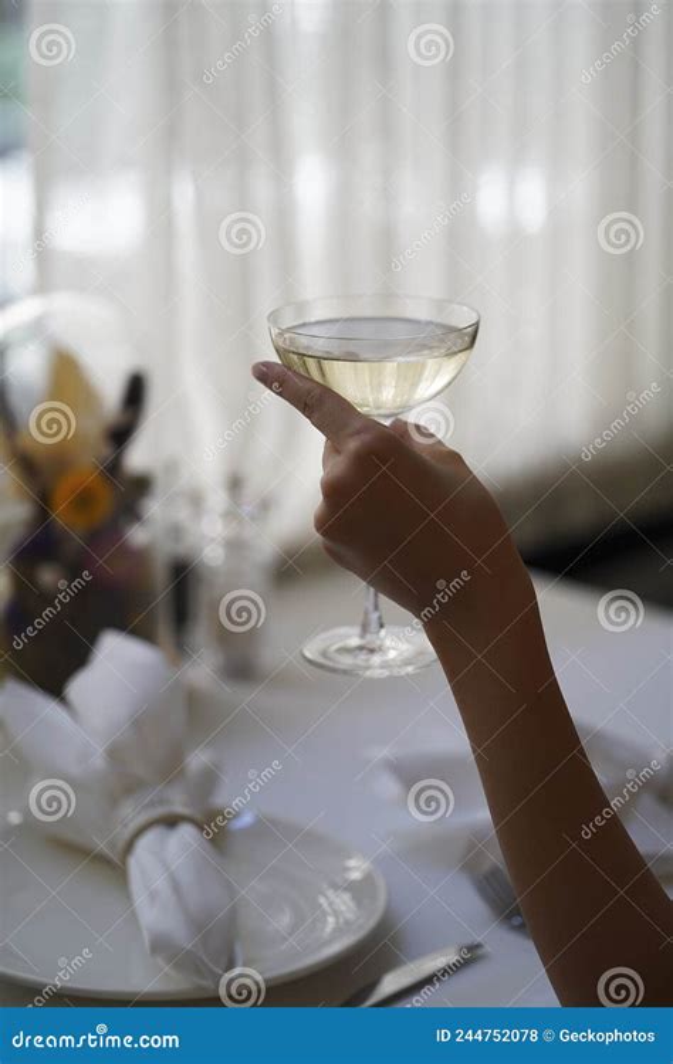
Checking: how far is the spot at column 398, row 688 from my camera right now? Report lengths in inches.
51
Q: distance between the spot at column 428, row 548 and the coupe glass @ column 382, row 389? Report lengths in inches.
3
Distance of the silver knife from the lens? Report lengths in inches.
36
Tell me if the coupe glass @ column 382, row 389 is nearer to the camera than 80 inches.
yes
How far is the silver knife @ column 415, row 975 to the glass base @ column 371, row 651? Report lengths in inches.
6
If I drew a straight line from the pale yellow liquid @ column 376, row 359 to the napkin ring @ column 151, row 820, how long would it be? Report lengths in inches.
11
